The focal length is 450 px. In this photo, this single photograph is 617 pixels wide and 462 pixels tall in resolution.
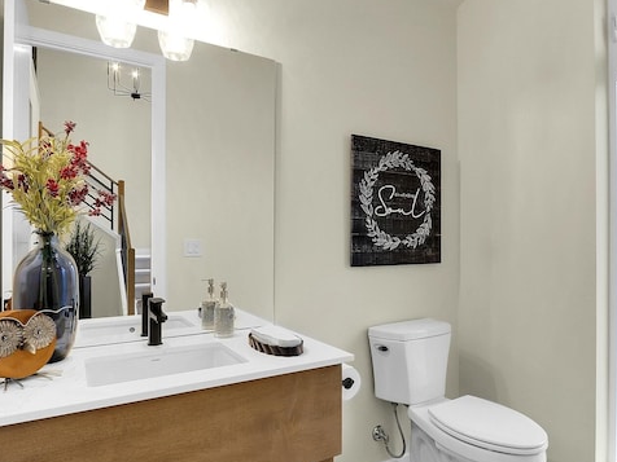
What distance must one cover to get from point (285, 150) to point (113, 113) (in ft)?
2.23

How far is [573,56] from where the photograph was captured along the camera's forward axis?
2.00 meters

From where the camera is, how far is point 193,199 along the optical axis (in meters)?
1.76

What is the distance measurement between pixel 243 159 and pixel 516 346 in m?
1.65

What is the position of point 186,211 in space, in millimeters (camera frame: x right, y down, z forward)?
(-461, -72, 1747)

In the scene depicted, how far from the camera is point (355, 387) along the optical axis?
1.66 meters

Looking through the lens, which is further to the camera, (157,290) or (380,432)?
(380,432)

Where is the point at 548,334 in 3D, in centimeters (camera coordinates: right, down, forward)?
(117, 51, 208)

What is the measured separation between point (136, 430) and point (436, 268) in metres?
1.79

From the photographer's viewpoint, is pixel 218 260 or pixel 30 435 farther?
pixel 218 260

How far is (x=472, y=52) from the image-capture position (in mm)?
2482

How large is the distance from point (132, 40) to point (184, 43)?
178 millimetres

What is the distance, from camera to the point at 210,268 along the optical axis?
179 centimetres

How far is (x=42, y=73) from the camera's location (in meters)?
1.53

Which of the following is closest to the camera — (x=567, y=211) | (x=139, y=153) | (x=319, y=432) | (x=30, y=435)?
(x=30, y=435)

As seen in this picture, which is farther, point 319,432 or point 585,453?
point 585,453

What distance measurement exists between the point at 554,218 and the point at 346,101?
1.15 metres

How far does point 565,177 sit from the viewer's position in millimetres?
2021

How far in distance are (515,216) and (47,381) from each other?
82.0 inches

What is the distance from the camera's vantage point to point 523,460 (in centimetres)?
153

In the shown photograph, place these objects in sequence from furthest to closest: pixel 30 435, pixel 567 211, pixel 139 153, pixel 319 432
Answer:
pixel 567 211, pixel 139 153, pixel 319 432, pixel 30 435

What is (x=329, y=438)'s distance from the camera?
135cm

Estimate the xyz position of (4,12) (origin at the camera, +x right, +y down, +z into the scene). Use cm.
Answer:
(-93, -67, 147)
